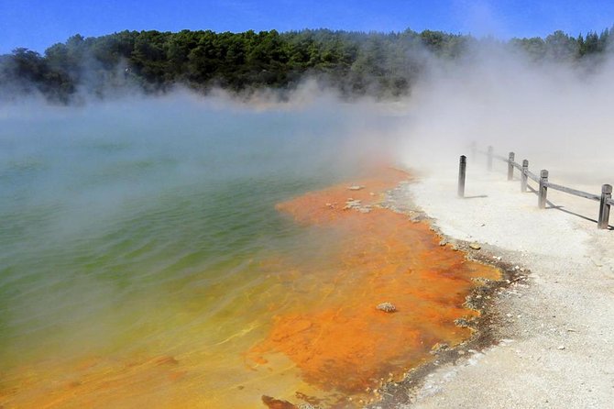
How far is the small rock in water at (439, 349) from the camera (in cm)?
465.2
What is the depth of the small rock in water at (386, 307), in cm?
555.9
